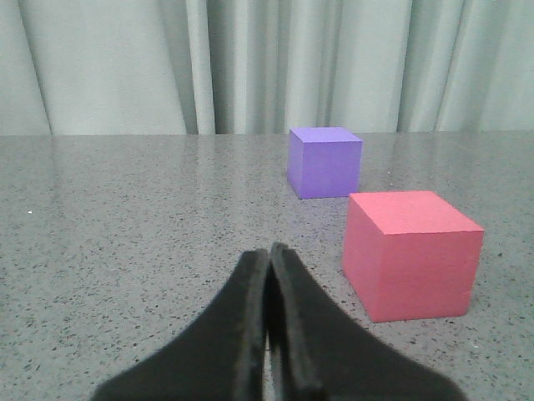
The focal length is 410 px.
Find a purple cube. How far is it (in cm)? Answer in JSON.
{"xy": [324, 161], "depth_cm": 40.2}
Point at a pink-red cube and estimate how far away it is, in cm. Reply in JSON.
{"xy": [411, 252], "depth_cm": 22.9}
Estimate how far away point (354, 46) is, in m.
0.649
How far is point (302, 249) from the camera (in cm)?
32.0
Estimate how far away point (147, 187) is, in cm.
43.4
